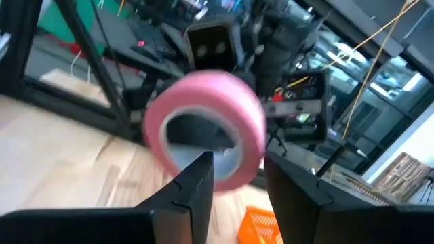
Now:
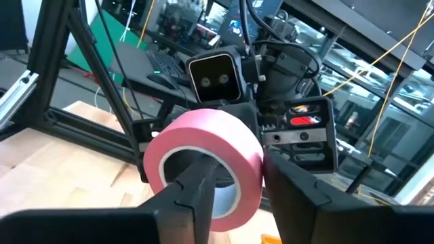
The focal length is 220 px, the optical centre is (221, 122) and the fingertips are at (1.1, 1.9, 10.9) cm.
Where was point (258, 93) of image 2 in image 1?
[254, 65]
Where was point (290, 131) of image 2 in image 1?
[286, 102]
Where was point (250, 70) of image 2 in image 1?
[247, 42]
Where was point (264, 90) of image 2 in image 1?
[259, 63]
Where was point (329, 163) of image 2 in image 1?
[320, 134]
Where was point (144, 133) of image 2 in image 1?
[134, 103]
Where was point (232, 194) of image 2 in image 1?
[235, 157]
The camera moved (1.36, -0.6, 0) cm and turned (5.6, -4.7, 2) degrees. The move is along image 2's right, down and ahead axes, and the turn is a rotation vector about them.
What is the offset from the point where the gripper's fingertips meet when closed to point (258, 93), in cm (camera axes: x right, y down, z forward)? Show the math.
Same point in image 1: (254, 65)
Lens distortion: small
Without the rotation = (254, 65) rotated by (-5.6, 4.7, -2) degrees = (270, 85)
Parallax in x = 270 - 258 = 12 px
Pixels from centre = 270 - 221 = 49 px
Depth = (focal length · move right - pixels from centre · move ahead) / parallax = (220 · 1.36 - 49 · 0) / 12 = (299.2 - 0) / 12 = 299.2 / 12 = 24.9 cm
Right of the camera = (x - centre x) · depth / focal length = (258 - 221) · 24.9 / 220 = 4.2 cm
Down from the camera = (y - centre y) · depth / focal length = (93 - 122) · 24.9 / 220 = -3.3 cm
From the fingertips = (right, down, depth) - fingertips = (4.2, -3.3, 24.9) - (1.1, 1.9, 10.9) = (3.1, -5.2, 14.0) cm
Between the fingers? no
